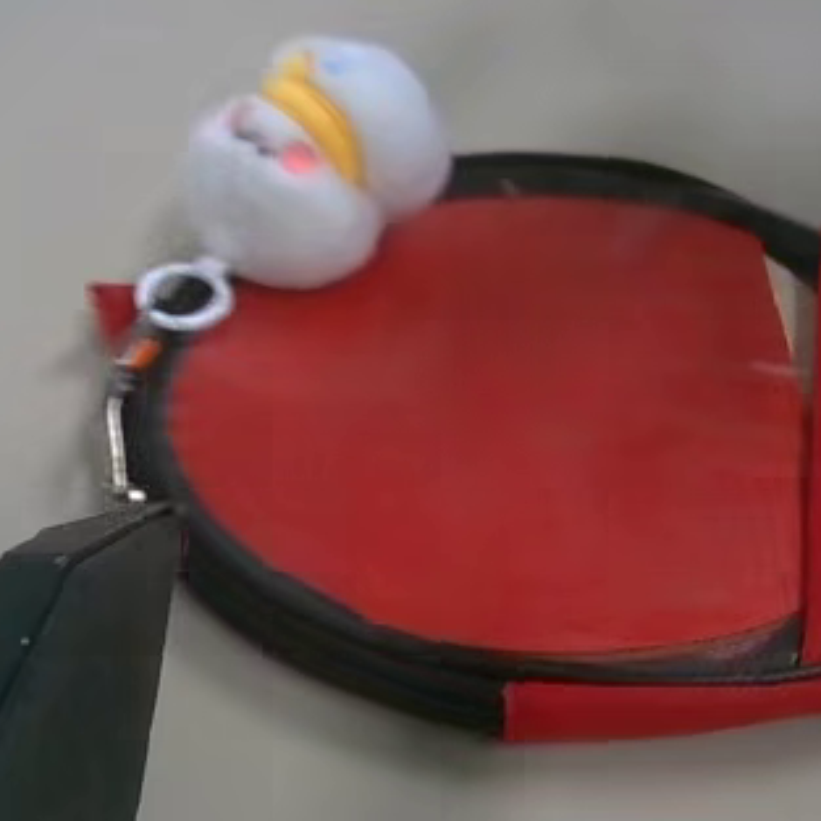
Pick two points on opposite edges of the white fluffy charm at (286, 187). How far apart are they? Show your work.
Physical size ≈ 9.1 cm
Edges: (148, 313), (413, 74)
Size in the image = √((413 − 148)² + (313 − 74)²) = 357 px
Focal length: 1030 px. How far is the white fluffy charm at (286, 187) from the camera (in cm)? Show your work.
Distance = focal length × physical size / size in the image = 1030 × 9.1 / 357 = 26.3 cm
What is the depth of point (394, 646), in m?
0.183
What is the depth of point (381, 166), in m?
0.259
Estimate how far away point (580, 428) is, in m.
0.224
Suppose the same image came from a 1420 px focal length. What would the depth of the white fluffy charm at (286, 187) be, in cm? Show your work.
Distance = focal length × physical size / size in the image = 1420 × 9.1 / 357 = 36.2 cm
